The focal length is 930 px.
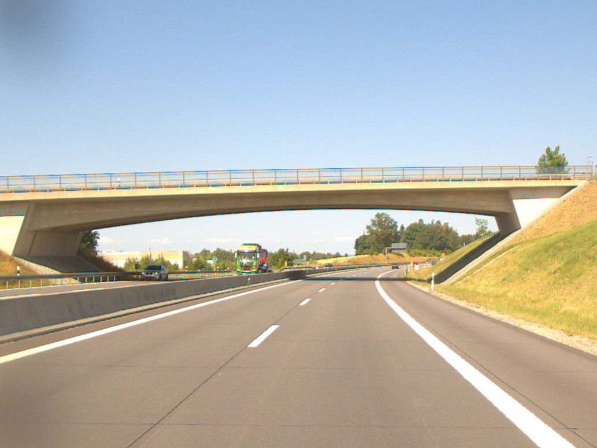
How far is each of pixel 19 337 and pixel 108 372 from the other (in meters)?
6.13

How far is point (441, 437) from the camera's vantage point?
816cm

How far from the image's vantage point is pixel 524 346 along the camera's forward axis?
689 inches

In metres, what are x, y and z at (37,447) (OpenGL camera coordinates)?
(-2.12, -1.75, -7.73)

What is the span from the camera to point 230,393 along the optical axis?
11.0m

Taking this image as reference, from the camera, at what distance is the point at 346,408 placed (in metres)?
9.81

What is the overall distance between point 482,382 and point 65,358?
6.65 meters

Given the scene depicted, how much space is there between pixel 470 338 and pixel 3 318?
9.30 meters

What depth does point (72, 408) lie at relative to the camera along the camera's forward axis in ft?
32.0

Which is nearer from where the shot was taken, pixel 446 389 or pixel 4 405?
pixel 4 405

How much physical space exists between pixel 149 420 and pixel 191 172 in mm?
70216

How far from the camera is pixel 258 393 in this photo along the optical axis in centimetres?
1089

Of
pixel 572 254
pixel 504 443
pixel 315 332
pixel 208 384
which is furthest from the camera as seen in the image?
pixel 572 254

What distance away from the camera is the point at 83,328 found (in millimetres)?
21541

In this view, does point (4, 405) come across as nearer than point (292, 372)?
Yes

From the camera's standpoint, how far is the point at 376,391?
1121 cm

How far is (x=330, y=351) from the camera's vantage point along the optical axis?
16.4 m

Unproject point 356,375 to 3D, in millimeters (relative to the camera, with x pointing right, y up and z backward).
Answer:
(806, -1997, -12820)

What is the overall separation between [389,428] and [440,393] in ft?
7.74

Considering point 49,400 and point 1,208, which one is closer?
point 49,400

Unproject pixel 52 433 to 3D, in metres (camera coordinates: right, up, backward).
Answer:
(-2.17, -1.77, -8.34)

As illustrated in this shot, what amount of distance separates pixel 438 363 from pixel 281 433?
656 centimetres

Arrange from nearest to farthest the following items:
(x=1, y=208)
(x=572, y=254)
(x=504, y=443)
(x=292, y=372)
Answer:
(x=504, y=443) < (x=292, y=372) < (x=572, y=254) < (x=1, y=208)
